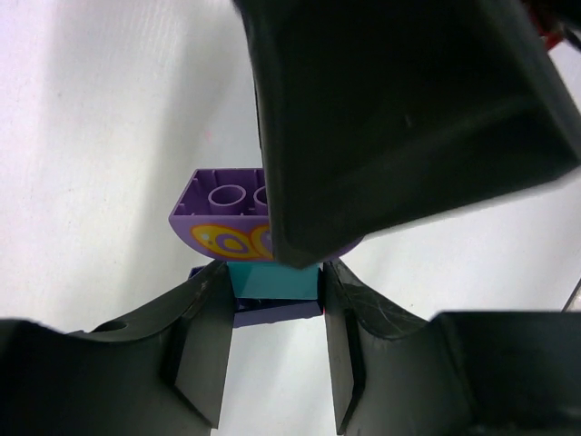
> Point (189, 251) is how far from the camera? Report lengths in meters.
Maybe 0.233 m.
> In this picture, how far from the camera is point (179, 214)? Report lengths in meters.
Looks like 0.117 m.
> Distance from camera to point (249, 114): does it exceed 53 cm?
nope
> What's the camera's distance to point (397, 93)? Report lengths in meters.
0.062 m, roughly.
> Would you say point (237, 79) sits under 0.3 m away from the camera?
yep
